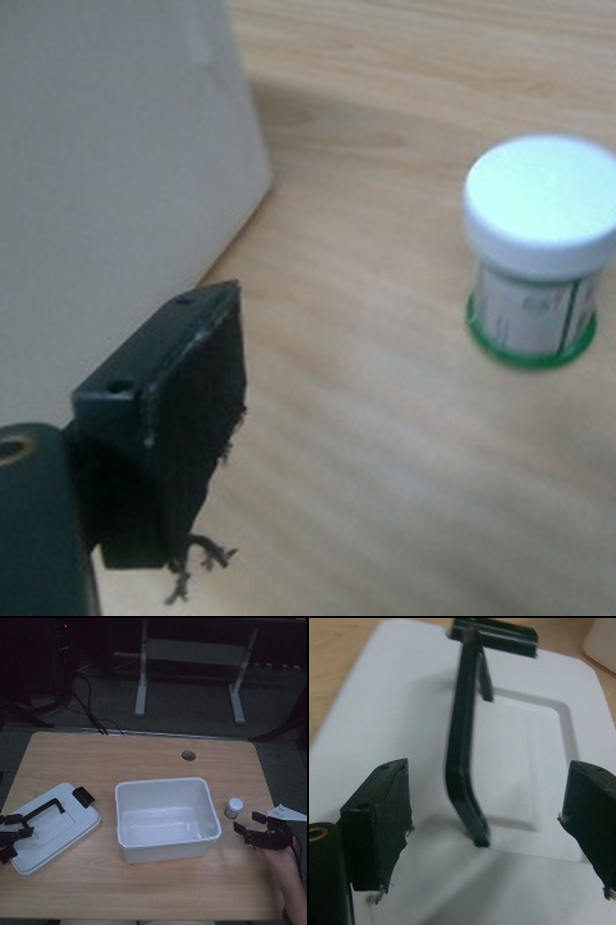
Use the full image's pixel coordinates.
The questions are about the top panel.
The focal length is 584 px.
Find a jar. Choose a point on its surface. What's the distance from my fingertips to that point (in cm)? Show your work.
Where the fingertips would meet: at (430, 328), depth: about 11.2 cm
Jar: at (548, 226), depth: about 13.4 cm
Ahead = object depth - fingertip depth = 13.4 - 11.2 = 2.2 cm
Right of the fingertips: about 2.9 cm
Down from the fingertips: about -2.2 cm
Total distance = sqrt(ahead^2 + right^2 + down^2) = sqrt(2.2^2 + 2.9^2 + (-2.2)^2) = 4.3 cm
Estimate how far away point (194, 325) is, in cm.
8.3
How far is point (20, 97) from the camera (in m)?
0.124
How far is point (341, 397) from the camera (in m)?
0.173
